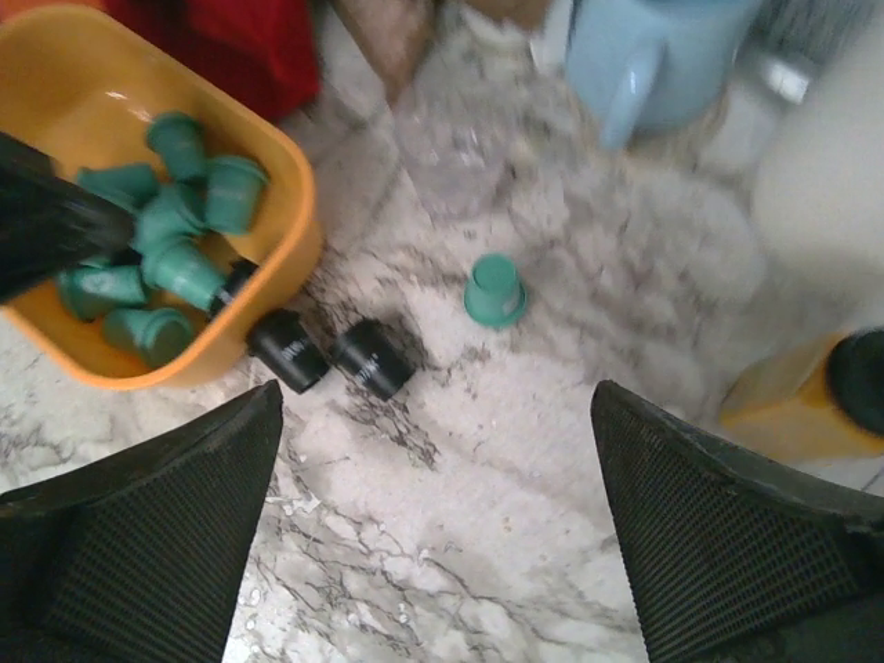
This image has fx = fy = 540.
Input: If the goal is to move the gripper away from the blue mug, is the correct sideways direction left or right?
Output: Left.
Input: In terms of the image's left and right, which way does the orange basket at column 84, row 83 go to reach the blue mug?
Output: Right.
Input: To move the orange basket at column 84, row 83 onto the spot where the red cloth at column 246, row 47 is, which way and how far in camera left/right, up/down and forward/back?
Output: Right: 10.9 cm; up: 2.7 cm; forward: 0.6 cm.
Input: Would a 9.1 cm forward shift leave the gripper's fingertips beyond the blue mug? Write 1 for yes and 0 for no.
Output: 0
